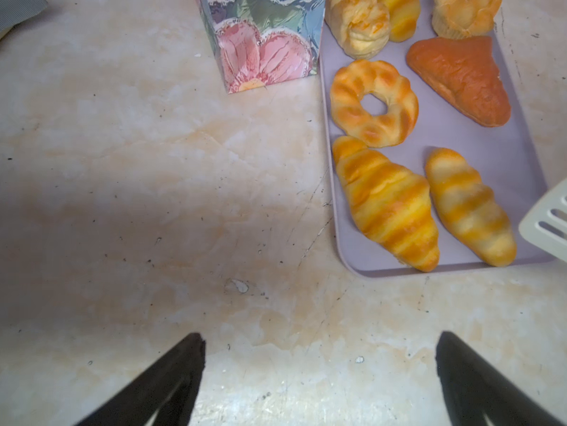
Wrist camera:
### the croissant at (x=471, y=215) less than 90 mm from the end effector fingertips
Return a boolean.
False

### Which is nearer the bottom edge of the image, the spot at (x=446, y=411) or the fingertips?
The spot at (x=446, y=411)

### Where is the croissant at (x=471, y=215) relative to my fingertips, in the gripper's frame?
15.2 cm right, 2.2 cm down, 14.6 cm forward

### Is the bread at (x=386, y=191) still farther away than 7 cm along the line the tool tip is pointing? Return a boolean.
True

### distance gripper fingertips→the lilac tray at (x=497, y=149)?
33.4 cm

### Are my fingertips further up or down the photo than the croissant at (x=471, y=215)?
Down

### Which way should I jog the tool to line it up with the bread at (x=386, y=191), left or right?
Right

